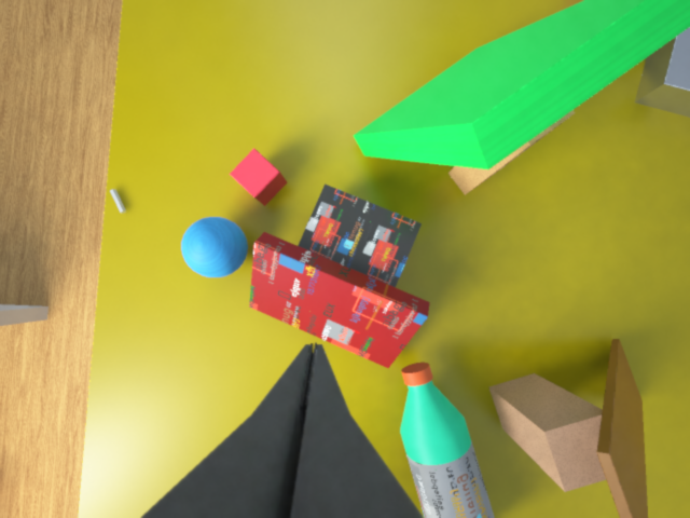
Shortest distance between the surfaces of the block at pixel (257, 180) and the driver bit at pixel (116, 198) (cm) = 14.6
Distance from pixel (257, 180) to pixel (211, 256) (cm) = 9.5
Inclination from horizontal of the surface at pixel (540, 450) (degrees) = 90
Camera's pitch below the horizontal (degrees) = 86
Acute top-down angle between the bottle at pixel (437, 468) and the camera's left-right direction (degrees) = 74
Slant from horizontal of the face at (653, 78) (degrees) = 90
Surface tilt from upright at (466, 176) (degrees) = 0
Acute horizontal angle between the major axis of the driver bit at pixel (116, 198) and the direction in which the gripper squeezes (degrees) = 62
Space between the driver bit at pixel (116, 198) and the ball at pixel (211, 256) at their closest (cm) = 10.7
